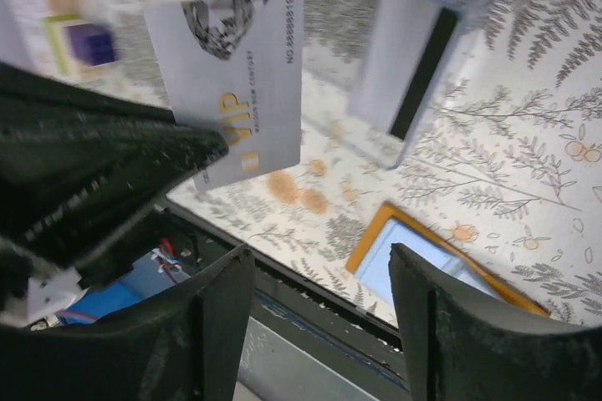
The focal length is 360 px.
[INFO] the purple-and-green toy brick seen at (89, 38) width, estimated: 1.7in
